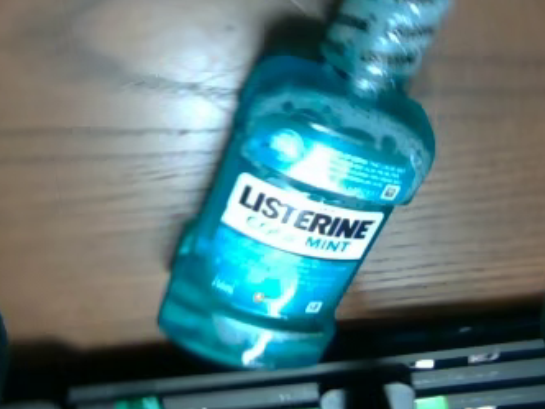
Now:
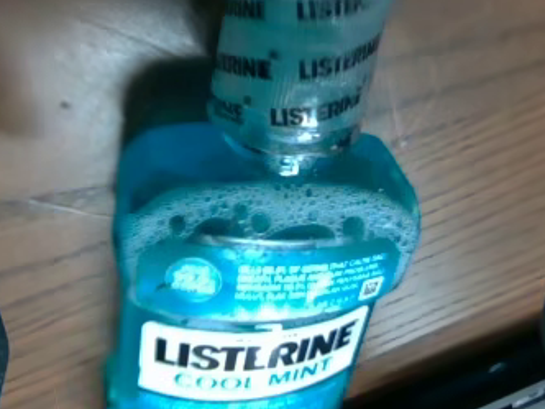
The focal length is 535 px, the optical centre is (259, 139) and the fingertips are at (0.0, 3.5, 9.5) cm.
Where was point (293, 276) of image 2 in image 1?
[345, 161]
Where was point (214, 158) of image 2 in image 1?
[317, 76]
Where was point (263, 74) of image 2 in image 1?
[363, 28]
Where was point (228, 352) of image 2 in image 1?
[288, 208]
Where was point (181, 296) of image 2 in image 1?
[273, 154]
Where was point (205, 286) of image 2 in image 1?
[291, 151]
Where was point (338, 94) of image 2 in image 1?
[404, 52]
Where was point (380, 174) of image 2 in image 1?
[414, 117]
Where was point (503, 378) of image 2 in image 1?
[466, 338]
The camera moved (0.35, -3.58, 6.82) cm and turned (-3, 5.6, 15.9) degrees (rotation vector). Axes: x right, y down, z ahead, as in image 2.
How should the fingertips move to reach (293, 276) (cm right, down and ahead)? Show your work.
Match in image 1: (345, 161)
Lens distortion: small
Without the rotation = (345, 161) rotated by (3, -5.6, -15.9) degrees = (292, 116)
Shift in y = 116 - 276 = -160 px
Pixels from centre = 116 - 139 = -23 px
Depth = (focal length * move down - pixels from centre * move ahead) / shift = (535 * (-3.58) - (-23) * 6.82) / (-160) = (-1915.3 - (-156.86)) / (-160) = -1758.44 / (-160) = 11.0 cm
Right of the camera = (x - centre x) * depth / focal length = (293 - 259) * 11.0 / 535 = 0.7 cm
Down from the camera = (y - centre y) * depth / focal length = (276 - 139) * 11.0 / 535 = 2.8 cm
From the fingertips = (right, down, depth) - fingertips = (0.7, 2.8, 11.0) - (0.0, 3.5, 9.5) = (0.7, -0.7, 1.5) cm
If I closed now, would that point be between the fingertips? no
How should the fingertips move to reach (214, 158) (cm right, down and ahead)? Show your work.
Match in image 1: (317, 76)
Lens distortion: small
Without the rotation = (317, 76) rotated by (3, -5.6, -15.9) degrees = (242, 42)
Shift in y = 42 - 158 = -116 px
Pixels from centre = 42 - 139 = -97 px
Depth = (focal length * move down - pixels from centre * move ahead) / shift = (535 * (-3.58) - (-97) * 6.82) / (-116) = (-1915.3 - (-661.54)) / (-116) = -1253.76 / (-116) = 10.8 cm
Right of the camera = (x - centre x) * depth / focal length = (214 - 259) * 10.8 / 535 = -0.9 cm
Down from the camera = (y - centre y) * depth / focal length = (158 - 139) * 10.8 / 535 = 0.4 cm
From the fingertips = (right, down, depth) - fingertips = (-0.9, 0.4, 10.8) - (0.0, 3.5, 9.5) = (-0.9, -3.1, 1.3) cm
If I closed now, would that point be between the fingertips? no
